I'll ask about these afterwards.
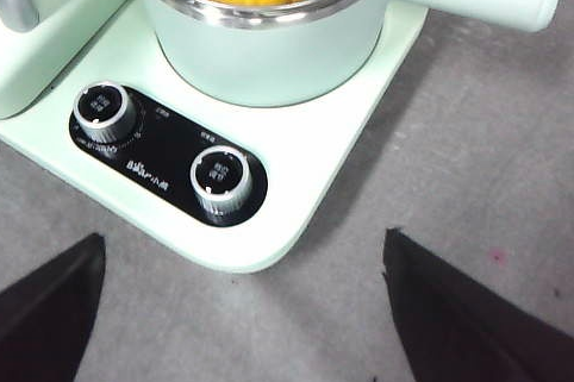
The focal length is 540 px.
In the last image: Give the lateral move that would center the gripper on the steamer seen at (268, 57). 0.014 metres right
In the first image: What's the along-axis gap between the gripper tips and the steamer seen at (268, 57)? 0.172 metres
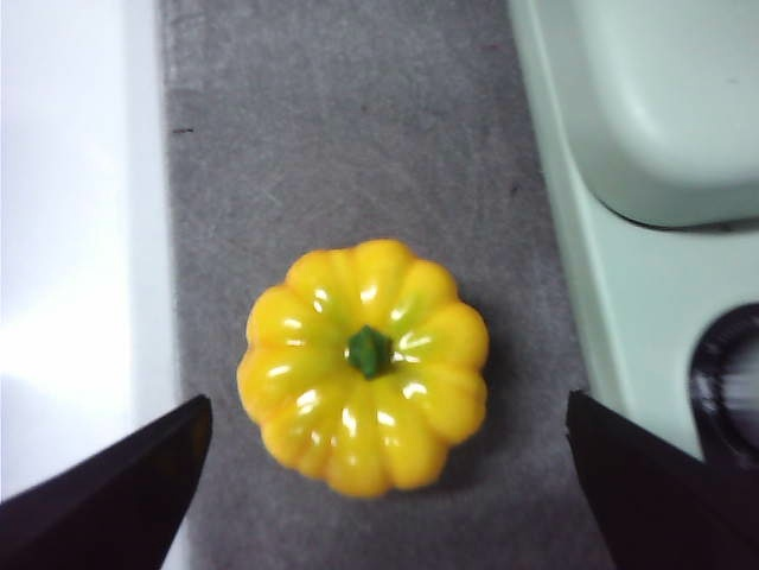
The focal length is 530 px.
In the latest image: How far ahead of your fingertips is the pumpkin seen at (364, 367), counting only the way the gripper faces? 0.029 metres
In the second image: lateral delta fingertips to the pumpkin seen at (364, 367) 0.008 metres left
